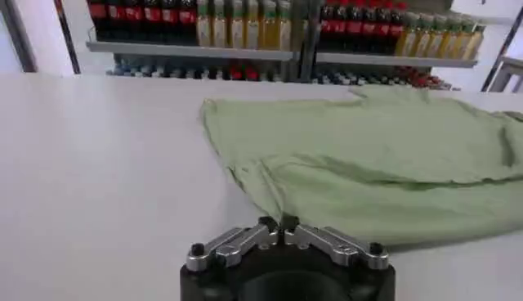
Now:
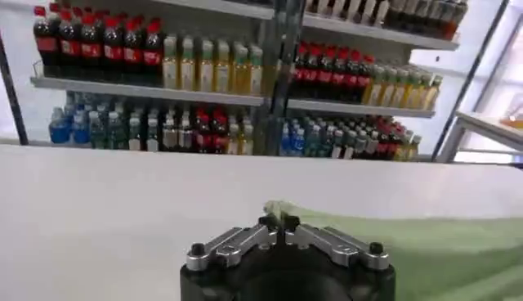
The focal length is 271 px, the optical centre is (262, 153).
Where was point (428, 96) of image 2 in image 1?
[470, 44]
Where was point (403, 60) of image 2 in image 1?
[442, 8]
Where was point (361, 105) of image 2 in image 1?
[394, 56]
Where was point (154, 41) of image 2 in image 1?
[188, 1]
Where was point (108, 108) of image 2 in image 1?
[150, 70]
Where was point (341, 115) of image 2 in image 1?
[373, 69]
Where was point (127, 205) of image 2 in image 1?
[175, 108]
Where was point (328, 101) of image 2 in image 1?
[358, 53]
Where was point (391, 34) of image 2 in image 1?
out of view
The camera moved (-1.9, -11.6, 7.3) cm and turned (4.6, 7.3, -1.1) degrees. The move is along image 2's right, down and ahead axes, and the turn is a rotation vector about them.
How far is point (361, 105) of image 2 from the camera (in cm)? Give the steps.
Same point in image 1: (394, 56)
Lens distortion: small
Corrected for the turn = (394, 56) rotated by (-4.6, -7.3, 1.1) degrees = (352, 86)
Shift in y = 86 - 105 = -19 px
Pixels from centre = 86 - 153 = -67 px
Depth = (focal length * move down - pixels from centre * move ahead) / shift = (271 * (-11.6) - (-67) * 7.3) / (-19) = (-3143.6 - (-489.1)) / (-19) = -2654.5 / (-19) = 139.7 cm
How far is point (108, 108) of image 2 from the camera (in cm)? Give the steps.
Same point in image 1: (150, 70)
Lens distortion: small
Corrected for the turn = (150, 70) rotated by (-4.6, -7.3, 1.1) degrees = (112, 86)
Shift in y = 86 - 108 = -22 px
Pixels from centre = 86 - 153 = -67 px
Depth = (focal length * move down - pixels from centre * move ahead) / shift = (271 * (-11.6) - (-67) * 7.3) / (-22) = (-3143.6 - (-489.1)) / (-22) = -2654.5 / (-22) = 120.7 cm
